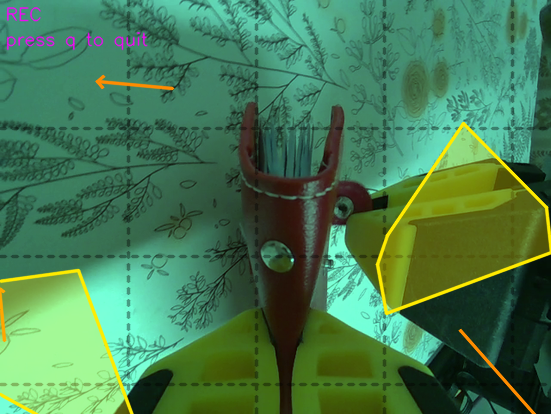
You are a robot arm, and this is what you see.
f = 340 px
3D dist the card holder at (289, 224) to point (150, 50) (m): 0.09
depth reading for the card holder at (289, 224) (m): 0.06
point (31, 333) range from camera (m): 0.10
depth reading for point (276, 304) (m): 0.07
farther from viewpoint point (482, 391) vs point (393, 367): point (482, 391)
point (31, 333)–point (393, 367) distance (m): 0.10
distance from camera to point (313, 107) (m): 0.17
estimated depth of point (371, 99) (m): 0.20
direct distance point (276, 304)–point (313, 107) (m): 0.12
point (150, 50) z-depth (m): 0.11
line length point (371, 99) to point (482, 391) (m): 0.34
